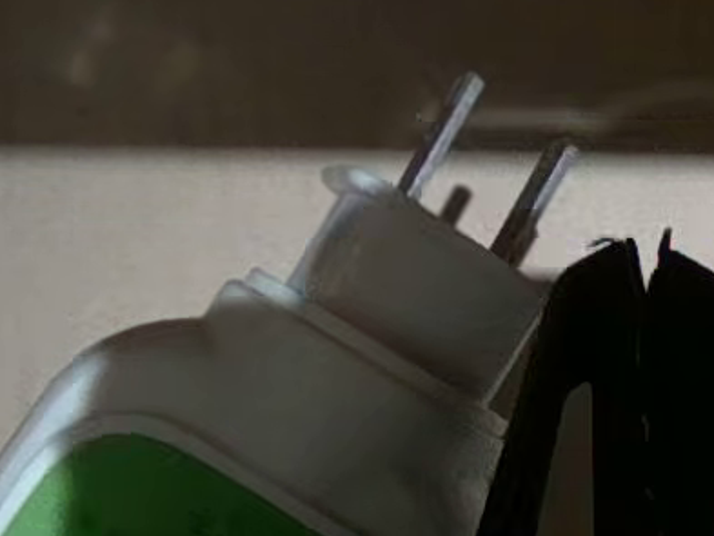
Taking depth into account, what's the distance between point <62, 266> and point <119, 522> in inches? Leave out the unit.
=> 2.6
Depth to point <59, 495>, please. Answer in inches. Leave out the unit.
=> 5.8
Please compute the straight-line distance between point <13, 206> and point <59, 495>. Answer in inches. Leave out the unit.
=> 2.7
